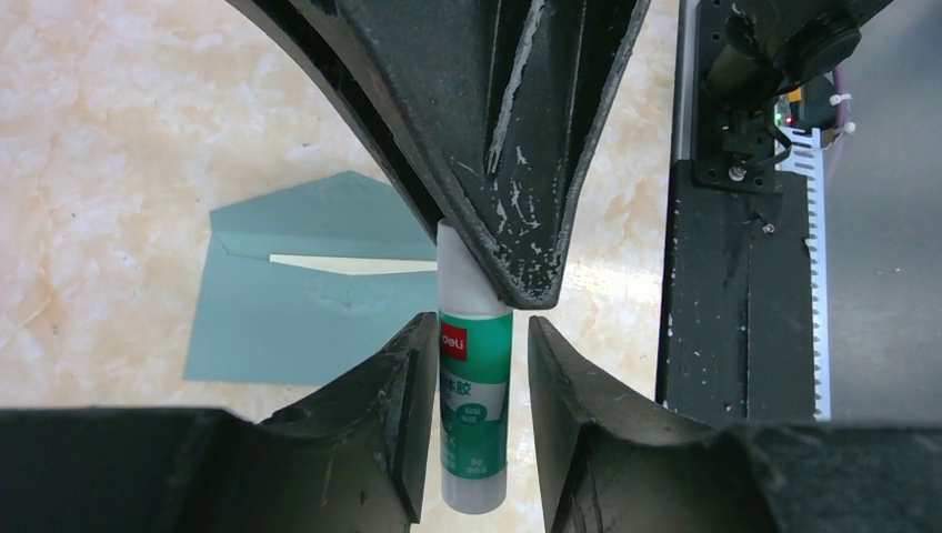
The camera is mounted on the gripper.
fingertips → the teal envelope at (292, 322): 9.7in
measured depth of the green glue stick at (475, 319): 4.6in
